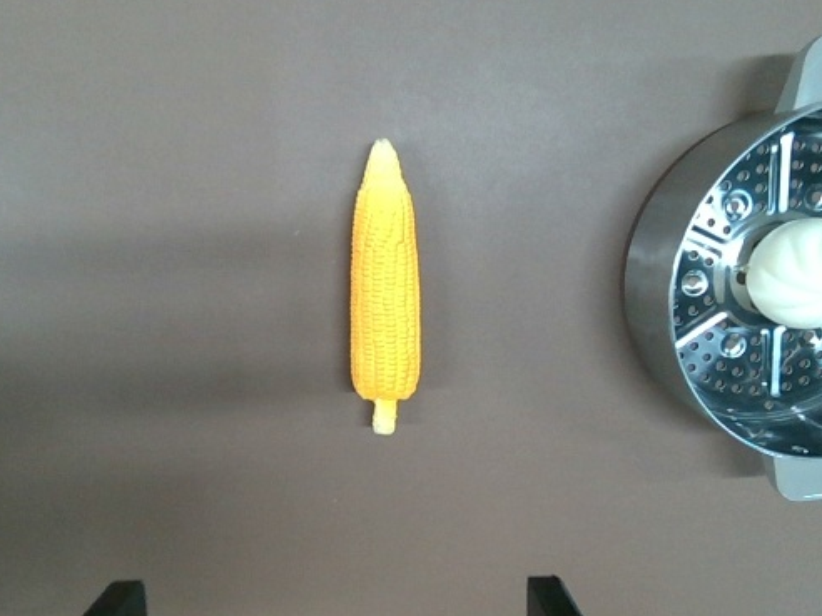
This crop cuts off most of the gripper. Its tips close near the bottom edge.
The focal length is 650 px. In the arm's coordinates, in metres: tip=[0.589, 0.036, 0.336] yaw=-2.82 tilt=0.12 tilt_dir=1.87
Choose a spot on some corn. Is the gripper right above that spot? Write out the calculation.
Corn: pixel (386, 333)
Going straight down, the gripper lands at: (362, 340)
Gap right in the picture ≈ 0.017 m
Gap up in the picture ≈ 0.007 m
Picture right, in the arm's axes = (cos(yaw), sin(yaw)) = (cos(-2.82), sin(-2.82)) = (-0.949, -0.316)
Picture up, in the arm's axes = (-sin(yaw), cos(yaw)) = (0.316, -0.949)
Move = gap right × picture right + gap up × picture up = 0.017 × (-0.949, -0.316) + 0.007 × (0.316, -0.949) = (-0.014, -0.012) m
New position = tip + move = (0.589, 0.036) + (-0.014, -0.012) = (0.575, 0.024) m
Length of the move = √((-0.014)² + (-0.012)²) = 0.018 m
Lined up (within 0.02 m)? 0.018 < 0.02, so yes
